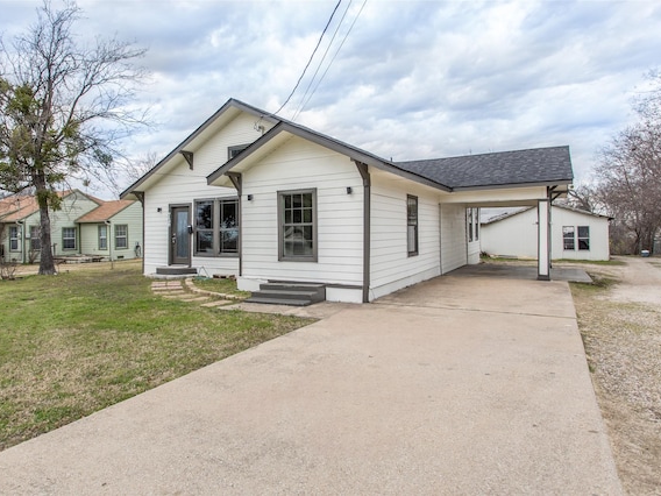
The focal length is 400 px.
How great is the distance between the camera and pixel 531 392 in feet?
11.0

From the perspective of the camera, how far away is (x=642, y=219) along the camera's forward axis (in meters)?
25.8

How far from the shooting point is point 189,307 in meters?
7.48

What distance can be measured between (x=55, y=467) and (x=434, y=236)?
11083mm

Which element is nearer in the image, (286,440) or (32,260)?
(286,440)

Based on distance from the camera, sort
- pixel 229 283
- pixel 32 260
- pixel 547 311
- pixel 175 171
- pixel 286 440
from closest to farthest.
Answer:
pixel 286 440 → pixel 547 311 → pixel 229 283 → pixel 175 171 → pixel 32 260

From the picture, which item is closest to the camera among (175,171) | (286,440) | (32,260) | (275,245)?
(286,440)

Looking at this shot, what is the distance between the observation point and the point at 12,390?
3.63 meters

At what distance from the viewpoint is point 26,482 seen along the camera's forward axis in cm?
223

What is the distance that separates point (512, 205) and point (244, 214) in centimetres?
876

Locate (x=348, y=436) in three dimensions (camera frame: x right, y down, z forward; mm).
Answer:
(122, 1260, 2682)

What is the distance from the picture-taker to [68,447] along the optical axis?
2612 millimetres

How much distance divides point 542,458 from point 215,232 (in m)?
10.9

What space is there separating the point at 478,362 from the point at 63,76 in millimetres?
16057

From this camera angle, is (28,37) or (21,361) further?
(28,37)

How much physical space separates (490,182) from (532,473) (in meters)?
10.2

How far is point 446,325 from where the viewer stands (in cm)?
582

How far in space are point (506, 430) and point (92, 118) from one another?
16337 mm

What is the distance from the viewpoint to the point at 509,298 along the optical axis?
8.10 metres

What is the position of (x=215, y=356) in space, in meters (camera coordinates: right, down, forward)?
(-1.30, 1.23, 4.57)

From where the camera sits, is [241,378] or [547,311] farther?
[547,311]

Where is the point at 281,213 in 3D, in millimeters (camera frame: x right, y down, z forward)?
(-1079, -754, 8797)

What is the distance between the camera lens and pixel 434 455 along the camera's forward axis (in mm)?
2393
